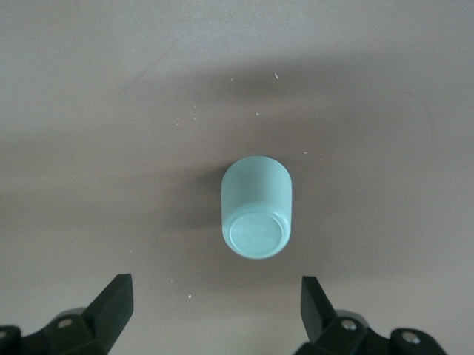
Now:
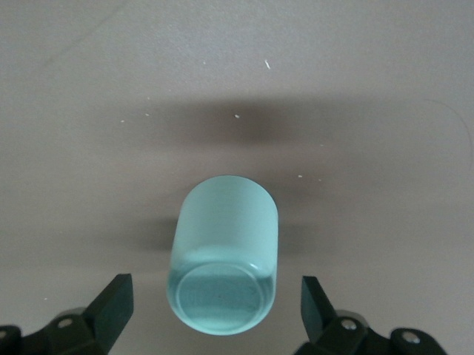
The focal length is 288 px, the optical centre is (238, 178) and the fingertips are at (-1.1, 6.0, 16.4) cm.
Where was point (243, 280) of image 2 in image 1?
[270, 222]
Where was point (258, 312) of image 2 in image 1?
[281, 242]
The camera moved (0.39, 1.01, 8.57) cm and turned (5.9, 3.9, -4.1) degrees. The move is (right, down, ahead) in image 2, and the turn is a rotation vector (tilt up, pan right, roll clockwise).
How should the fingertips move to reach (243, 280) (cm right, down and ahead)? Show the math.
In image 1: (270, 222)
Lens distortion: small
Corrected for the turn = (270, 222) rotated by (-5.9, -3.9, 4.1) degrees = (246, 254)
Parallax in y = 254 - 280 = -26 px
Pixels from centre = 254 - 178 = 76 px
Depth = (focal length * move down - pixels from centre * move ahead) / parallax = (288 * 1.01 - 76 * 8.57) / (-26) = (290.88 - 651.32) / (-26) = -360.44 / (-26) = 13.9 cm
Right of the camera = (x - centre x) * depth / focal length = (243 - 238) * 13.9 / 288 = 0.2 cm
Down from the camera = (y - centre y) * depth / focal length = (280 - 178) * 13.9 / 288 = 4.9 cm
From the fingertips = (right, down, depth) - fingertips = (0.2, 4.9, 13.9) - (-1.1, 6.0, 16.4) = (1.3, -1.1, -2.5) cm
If I closed now, would that point be between the fingertips? maybe
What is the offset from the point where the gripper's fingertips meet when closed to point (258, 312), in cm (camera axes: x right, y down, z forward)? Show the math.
In image 1: (281, 242)
Lens distortion: small
Corrected for the turn = (281, 242) rotated by (-5.9, -3.9, 4.1) degrees = (256, 276)
Parallax in y = 276 - 312 = -36 px
Pixels from centre = 276 - 178 = 98 px
Depth = (focal length * move down - pixels from centre * move ahead) / parallax = (288 * 1.01 - 98 * 8.57) / (-36) = (290.88 - 839.86) / (-36) = -548.98 / (-36) = 15.2 cm
Right of the camera = (x - centre x) * depth / focal length = (258 - 238) * 15.2 / 288 = 1.1 cm
Down from the camera = (y - centre y) * depth / focal length = (312 - 178) * 15.2 / 288 = 7.1 cm
From the fingertips = (right, down, depth) - fingertips = (1.1, 7.1, 15.2) - (-1.1, 6.0, 16.4) = (2.2, 1.1, -1.2) cm
If I closed now, would that point be between the fingertips? maybe
